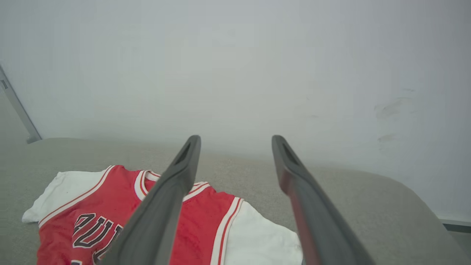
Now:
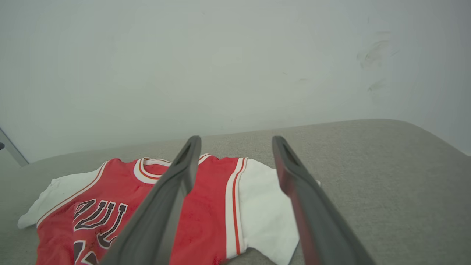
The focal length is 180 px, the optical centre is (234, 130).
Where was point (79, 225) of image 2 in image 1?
[78, 242]
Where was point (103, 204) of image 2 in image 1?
[101, 220]
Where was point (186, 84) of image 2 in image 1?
[200, 97]
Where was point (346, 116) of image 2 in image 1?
[351, 159]
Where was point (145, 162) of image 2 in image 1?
[146, 176]
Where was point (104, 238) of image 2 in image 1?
[98, 257]
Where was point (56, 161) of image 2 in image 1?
[64, 146]
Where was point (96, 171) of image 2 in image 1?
[100, 174]
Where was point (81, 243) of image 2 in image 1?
[78, 264]
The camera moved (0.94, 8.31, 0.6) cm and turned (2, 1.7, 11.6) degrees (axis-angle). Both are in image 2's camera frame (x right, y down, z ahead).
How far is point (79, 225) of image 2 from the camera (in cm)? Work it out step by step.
Same point in image 1: (78, 242)
Lens distortion: too large to triangulate
Depth ≈ 21.4 cm
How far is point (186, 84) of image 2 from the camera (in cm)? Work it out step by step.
Same point in image 1: (200, 97)
Lens distortion: small
With the camera's turn undone = (200, 97) rotated by (-2, -1.7, -11.6) degrees = (189, 111)
Disparity in y = 111 − 84 = 27 px
Pixels from centre = 111 − 130 = -19 px
Depth = (focal length × move down − pixels from centre × move ahead) / disparity = (180 × 8.31 − (-19) × 0.6) / 27 = (1495.8 − (-11.4)) / 27 = 1507.2 / 27 = 55.8 cm
